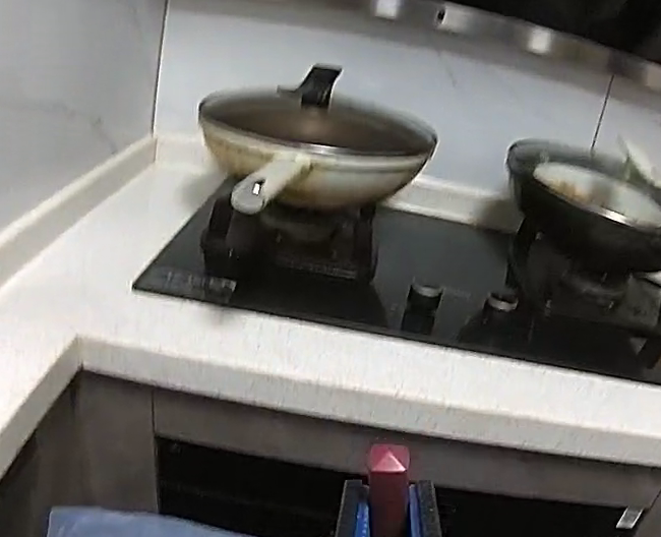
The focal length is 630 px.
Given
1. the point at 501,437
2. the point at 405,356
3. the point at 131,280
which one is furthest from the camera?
the point at 131,280

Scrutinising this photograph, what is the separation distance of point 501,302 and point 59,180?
0.593 m

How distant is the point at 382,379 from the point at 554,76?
0.687m

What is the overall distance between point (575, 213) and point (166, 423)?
54.7 cm

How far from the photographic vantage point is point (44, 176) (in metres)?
0.738

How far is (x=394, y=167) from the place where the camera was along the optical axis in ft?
2.459

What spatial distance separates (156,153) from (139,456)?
626mm

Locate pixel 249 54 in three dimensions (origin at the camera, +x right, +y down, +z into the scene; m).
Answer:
(-0.145, -0.377, 1.050)

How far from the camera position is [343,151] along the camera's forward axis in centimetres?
72.3

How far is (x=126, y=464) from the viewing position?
679 mm

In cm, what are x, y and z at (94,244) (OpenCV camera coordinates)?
(-31.1, -3.6, 78.3)

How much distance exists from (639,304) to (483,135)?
40.9 cm

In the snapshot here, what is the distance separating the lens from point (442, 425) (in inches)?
23.56

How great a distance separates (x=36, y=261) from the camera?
717 millimetres

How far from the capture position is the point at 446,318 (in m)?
0.740

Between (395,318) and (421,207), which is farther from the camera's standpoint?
(421,207)

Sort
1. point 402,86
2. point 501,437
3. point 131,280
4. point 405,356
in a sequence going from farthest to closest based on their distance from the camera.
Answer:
1. point 402,86
2. point 131,280
3. point 405,356
4. point 501,437

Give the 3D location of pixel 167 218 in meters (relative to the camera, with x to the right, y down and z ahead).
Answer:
(-0.239, -0.076, 0.895)

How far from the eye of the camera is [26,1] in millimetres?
589

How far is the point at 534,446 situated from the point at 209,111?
1.863 ft

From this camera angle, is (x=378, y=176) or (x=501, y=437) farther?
(x=378, y=176)

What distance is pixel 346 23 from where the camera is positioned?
1.012 meters
